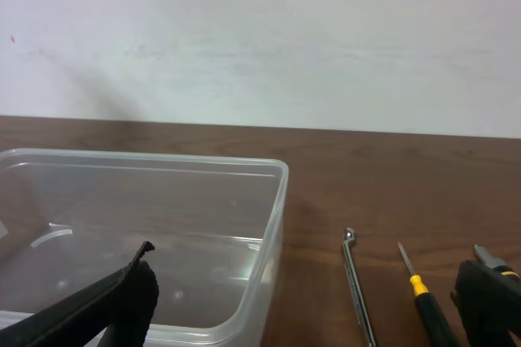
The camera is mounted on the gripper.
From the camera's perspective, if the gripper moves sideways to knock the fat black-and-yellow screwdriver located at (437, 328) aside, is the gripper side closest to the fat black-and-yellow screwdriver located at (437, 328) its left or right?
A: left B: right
B
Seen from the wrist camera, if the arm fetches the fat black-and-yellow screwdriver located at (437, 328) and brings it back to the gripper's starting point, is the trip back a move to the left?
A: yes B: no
A
